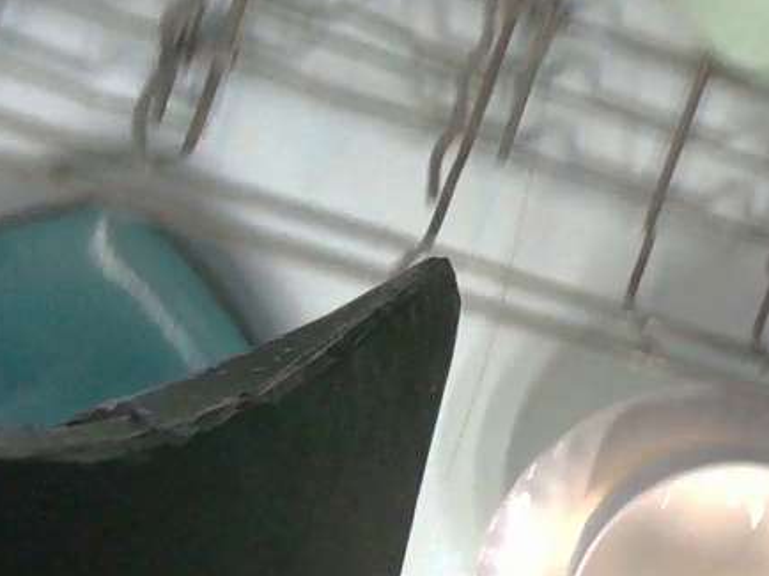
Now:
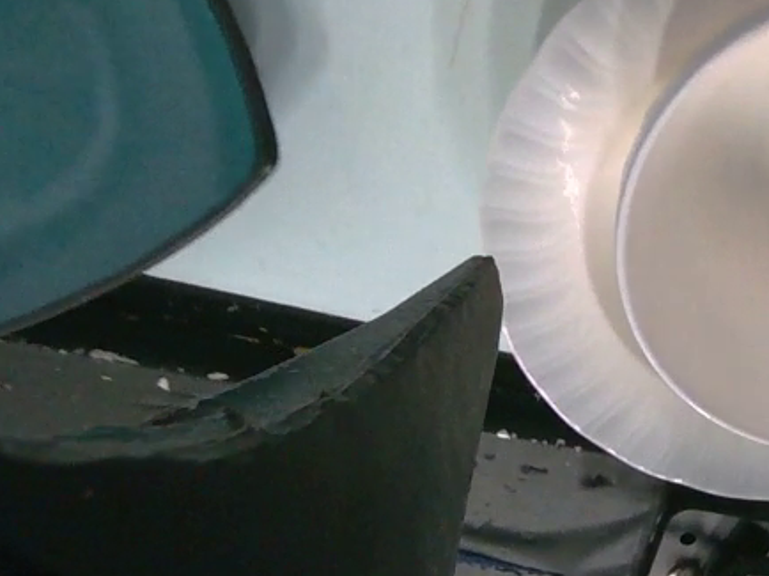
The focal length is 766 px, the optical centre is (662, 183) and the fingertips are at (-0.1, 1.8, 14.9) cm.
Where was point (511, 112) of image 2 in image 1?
[493, 525]
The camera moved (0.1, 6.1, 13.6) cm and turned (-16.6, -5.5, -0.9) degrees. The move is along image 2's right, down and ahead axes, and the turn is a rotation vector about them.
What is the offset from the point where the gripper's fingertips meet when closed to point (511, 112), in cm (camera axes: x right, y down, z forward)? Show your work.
Match in image 1: (493, 525)
Lens distortion: small
Corrected for the turn = (493, 525) rotated by (16.6, 5.5, 0.9) degrees = (576, 278)
Shift in y = 278 - 112 = 166 px
Pixels from centre = 278 - 183 = 95 px
Depth = (focal length × move down - pixels from centre × move ahead) / shift = (766 × 6.1 - 95 × 13.6) / 166 = (4672.6 - 1292) / 166 = 3380.6 / 166 = 20.4 cm
Right of the camera = (x - centre x) × depth / focal length = (511 - 662) × 20.4 / 766 = -4.0 cm
Down from the camera = (y - centre y) × depth / focal length = (112 - 183) × 20.4 / 766 = -1.9 cm
From the fingertips = (right, down, depth) - fingertips = (-4.0, -1.9, 20.4) - (-0.1, 1.8, 14.9) = (-3.9, -3.7, 5.5) cm
Between the fingers? no
